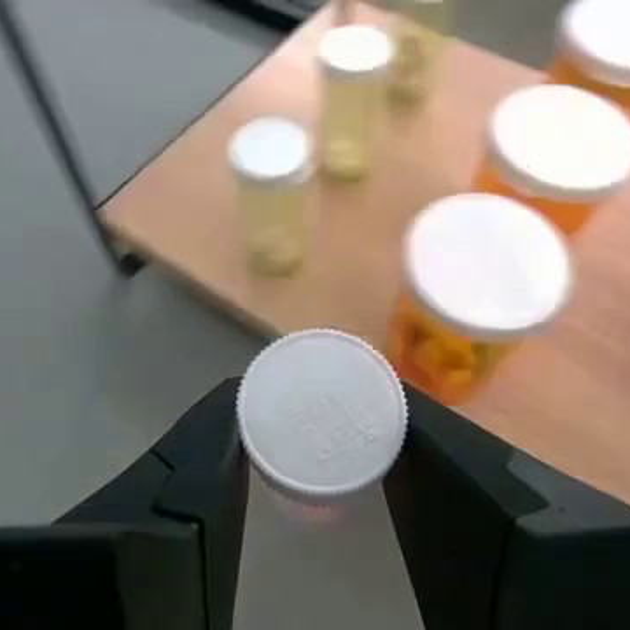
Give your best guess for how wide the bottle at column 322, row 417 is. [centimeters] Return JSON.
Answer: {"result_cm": 2.6}
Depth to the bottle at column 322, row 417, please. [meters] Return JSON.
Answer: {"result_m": 0.086}
